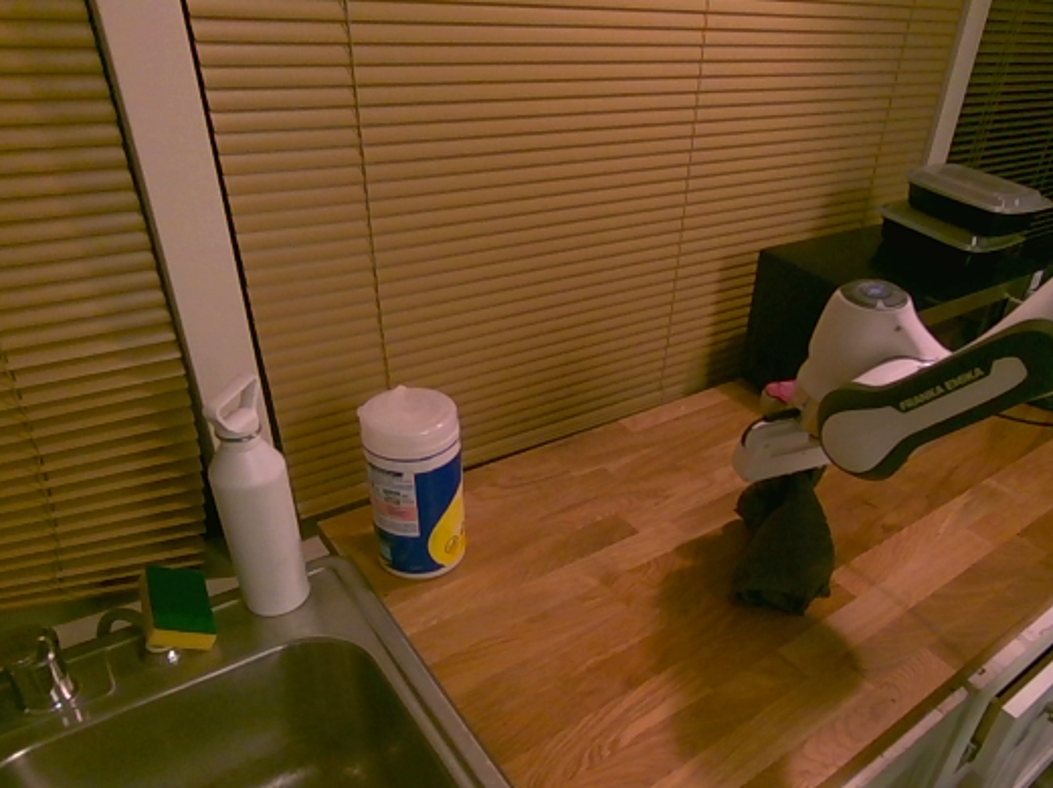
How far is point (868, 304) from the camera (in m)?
0.804
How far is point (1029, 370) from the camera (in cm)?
63.6
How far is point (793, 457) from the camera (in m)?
0.957
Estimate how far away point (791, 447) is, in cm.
94.4
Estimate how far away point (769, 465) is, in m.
0.950
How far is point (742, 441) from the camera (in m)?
0.945
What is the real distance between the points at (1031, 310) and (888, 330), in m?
0.176
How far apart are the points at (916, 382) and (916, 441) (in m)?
0.055
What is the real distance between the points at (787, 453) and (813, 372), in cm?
11.0
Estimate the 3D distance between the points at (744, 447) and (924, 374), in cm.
27.8
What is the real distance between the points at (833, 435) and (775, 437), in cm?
14.4
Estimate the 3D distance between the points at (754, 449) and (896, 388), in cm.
23.0
